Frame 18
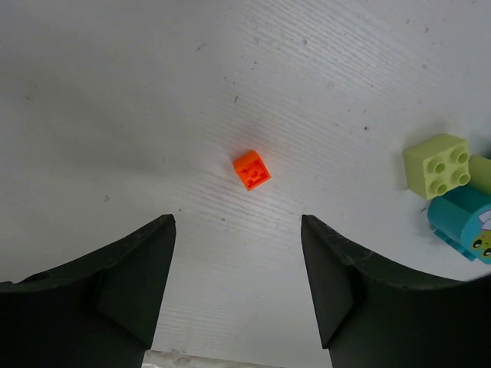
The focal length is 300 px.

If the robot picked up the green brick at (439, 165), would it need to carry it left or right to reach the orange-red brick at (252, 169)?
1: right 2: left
2
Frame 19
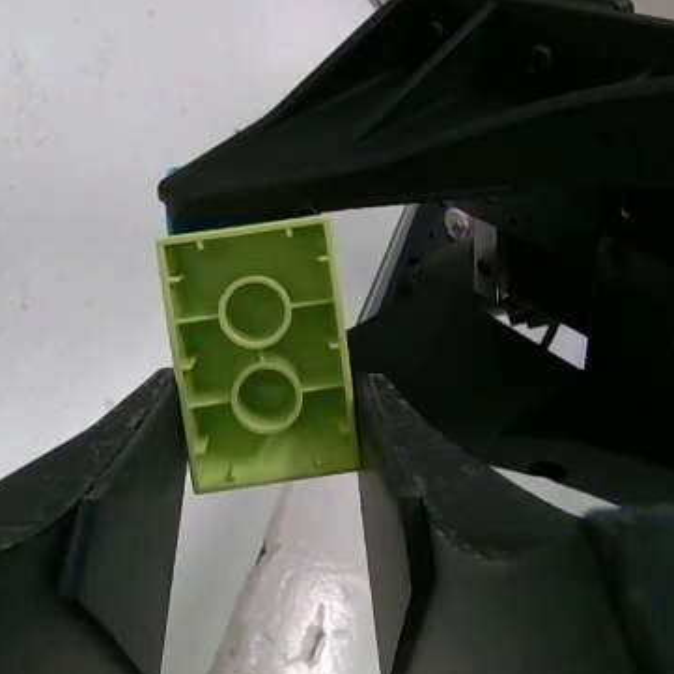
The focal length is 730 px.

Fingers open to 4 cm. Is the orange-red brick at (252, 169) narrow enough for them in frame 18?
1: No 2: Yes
2
